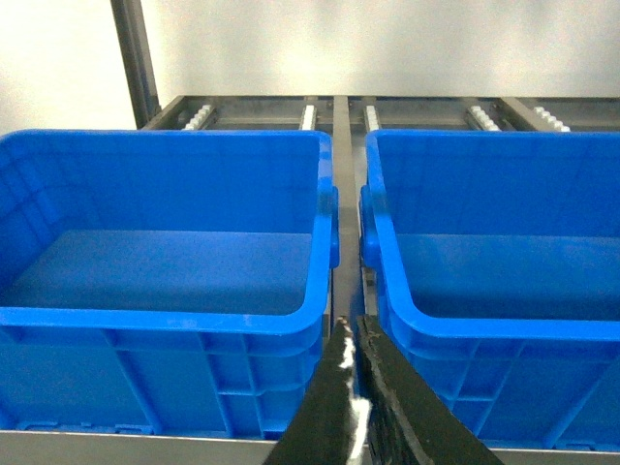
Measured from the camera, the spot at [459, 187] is five hundred twenty-one millimetres away.
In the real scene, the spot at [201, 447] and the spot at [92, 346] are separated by one hundred thirty-six millimetres, point to point.
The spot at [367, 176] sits four hundred seven millimetres from the camera.
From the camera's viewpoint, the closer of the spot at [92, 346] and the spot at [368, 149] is the spot at [92, 346].
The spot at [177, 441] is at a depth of three hundred twenty-seven millimetres.
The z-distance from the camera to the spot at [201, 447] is three hundred thirty-one millimetres.
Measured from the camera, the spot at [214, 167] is five hundred thirteen millimetres away.
